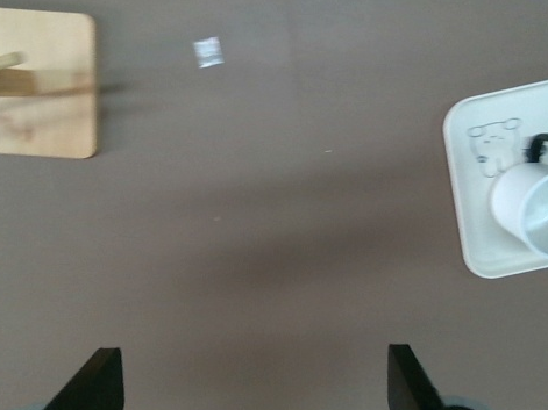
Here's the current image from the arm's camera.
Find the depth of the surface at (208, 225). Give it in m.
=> 0.545 m.
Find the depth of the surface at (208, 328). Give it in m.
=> 0.575 m.
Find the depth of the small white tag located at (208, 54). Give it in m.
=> 0.499 m.
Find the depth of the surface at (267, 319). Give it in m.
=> 0.570 m.
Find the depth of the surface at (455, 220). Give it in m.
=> 0.534 m.
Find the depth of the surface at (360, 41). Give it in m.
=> 0.491 m.
